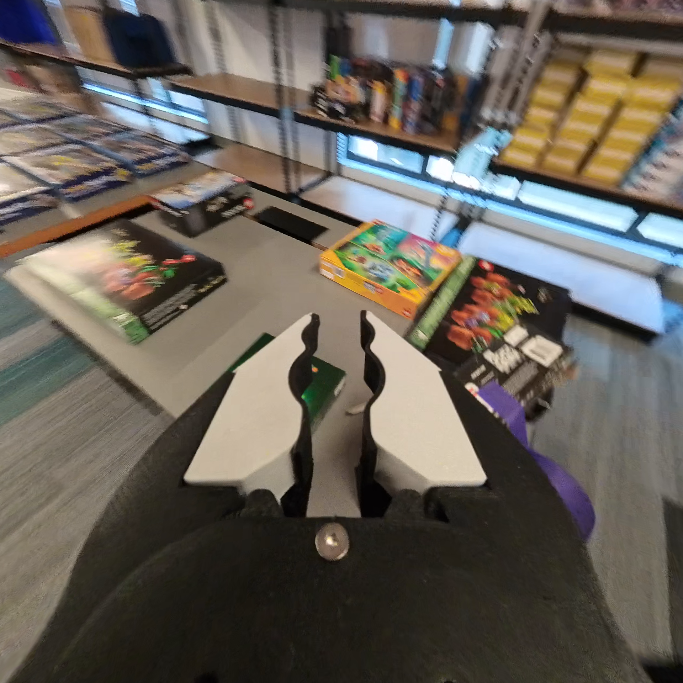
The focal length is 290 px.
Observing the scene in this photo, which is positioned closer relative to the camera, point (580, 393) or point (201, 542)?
point (201, 542)

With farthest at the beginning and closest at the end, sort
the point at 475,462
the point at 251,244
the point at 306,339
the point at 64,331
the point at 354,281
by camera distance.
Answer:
the point at 64,331
the point at 251,244
the point at 354,281
the point at 306,339
the point at 475,462

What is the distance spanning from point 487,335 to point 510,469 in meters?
0.580

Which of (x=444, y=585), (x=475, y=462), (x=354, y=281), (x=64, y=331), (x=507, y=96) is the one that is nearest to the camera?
(x=444, y=585)

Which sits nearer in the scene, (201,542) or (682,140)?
(201,542)

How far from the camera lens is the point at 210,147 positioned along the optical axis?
3294 millimetres

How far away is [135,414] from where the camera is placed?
121.9cm

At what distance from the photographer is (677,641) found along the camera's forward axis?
848mm

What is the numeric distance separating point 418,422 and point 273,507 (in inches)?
1.61

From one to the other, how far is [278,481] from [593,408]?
177.4 cm

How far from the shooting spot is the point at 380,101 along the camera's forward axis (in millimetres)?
1811

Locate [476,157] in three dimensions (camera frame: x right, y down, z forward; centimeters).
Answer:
(98.9, -134.6, 209.9)

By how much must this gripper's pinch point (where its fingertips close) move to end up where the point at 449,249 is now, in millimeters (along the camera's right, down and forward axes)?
(296, -237, 630)

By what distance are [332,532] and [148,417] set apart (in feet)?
4.741

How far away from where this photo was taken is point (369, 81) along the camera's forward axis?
1776 mm

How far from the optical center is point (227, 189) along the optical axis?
0.884m

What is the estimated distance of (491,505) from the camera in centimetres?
5.9

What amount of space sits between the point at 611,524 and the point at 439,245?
1.192 m

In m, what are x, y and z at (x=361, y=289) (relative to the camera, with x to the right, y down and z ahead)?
(0.049, -0.131, 0.718)

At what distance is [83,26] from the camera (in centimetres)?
269.6

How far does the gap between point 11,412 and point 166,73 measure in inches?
127.21

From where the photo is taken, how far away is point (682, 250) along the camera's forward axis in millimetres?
1768

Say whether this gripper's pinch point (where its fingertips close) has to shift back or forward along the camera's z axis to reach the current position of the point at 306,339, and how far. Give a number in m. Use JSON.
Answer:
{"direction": "back", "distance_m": 0.039}

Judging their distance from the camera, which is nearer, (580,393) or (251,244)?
(251,244)

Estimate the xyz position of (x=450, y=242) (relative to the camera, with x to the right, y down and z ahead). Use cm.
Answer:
(79.9, -73.1, 210.7)

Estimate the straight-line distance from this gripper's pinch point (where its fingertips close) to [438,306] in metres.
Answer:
0.530

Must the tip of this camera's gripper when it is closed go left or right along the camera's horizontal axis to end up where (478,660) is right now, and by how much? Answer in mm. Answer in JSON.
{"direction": "right", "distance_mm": 19}
